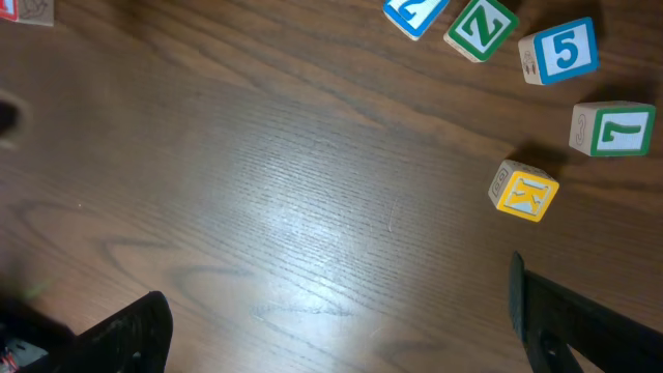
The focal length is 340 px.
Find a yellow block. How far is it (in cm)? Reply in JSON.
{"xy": [530, 191], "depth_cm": 22.3}
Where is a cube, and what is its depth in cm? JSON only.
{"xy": [613, 123], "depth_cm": 20.0}
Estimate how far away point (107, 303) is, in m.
0.404
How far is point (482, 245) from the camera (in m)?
0.275
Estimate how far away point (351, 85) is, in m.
0.257
